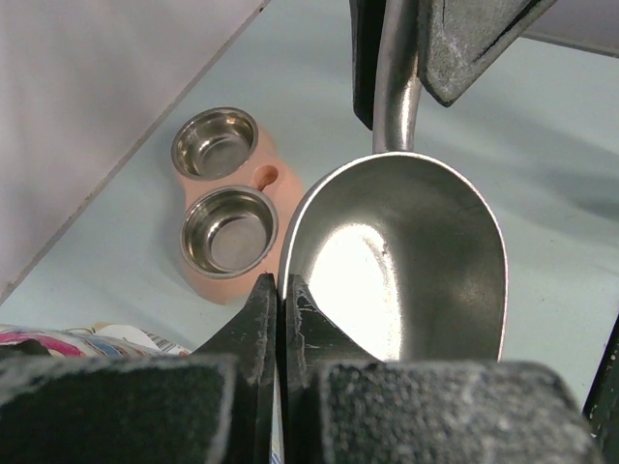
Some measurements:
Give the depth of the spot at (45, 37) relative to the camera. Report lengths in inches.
20.5 inches
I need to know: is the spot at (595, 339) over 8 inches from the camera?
yes
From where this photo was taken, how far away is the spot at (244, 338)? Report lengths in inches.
3.4 inches
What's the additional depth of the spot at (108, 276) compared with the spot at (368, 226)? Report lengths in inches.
16.6 inches
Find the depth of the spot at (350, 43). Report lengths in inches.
28.8 inches
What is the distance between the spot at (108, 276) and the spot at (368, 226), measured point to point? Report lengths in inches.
20.8 inches
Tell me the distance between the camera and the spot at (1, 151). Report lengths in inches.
20.9 inches
